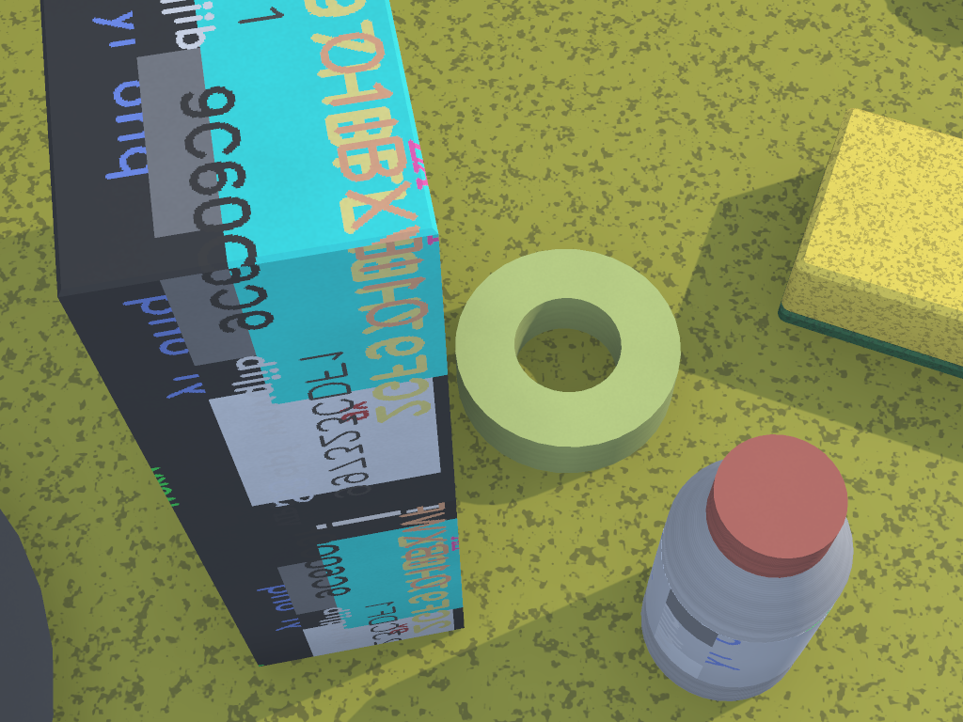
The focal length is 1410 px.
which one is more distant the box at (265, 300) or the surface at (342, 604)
The surface at (342, 604).
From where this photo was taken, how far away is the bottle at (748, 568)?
31.9 cm.
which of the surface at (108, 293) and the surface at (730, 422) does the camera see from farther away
The surface at (730, 422).
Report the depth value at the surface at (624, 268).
43.2 cm.
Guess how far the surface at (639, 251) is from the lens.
45.7 cm.
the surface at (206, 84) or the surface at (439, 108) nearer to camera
The surface at (206, 84).
